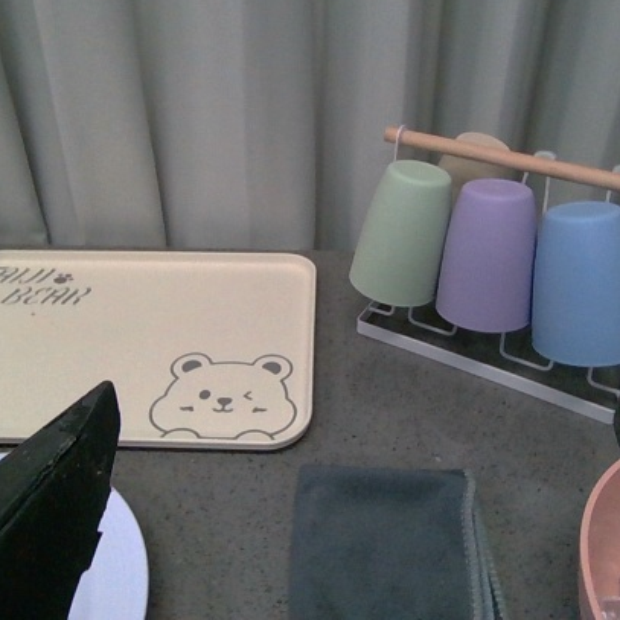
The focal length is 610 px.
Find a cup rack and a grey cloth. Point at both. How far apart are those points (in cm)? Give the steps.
Cup rack: pixel (506, 360), depth ≈ 52.8 cm
Grey cloth: pixel (387, 543), depth ≈ 37.8 cm
Gap in the image plane ≈ 15.3 cm
Depth gap = 52.8 − 37.8 = 15.0 cm
Straight-line distance = √(gap in the image plane² + depth gap²) = √(15.3² + 15.0²) = 21.4 cm
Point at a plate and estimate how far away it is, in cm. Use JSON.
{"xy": [113, 590], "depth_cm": 33.9}
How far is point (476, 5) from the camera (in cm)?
60.5
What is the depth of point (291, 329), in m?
0.584
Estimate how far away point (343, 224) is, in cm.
72.3
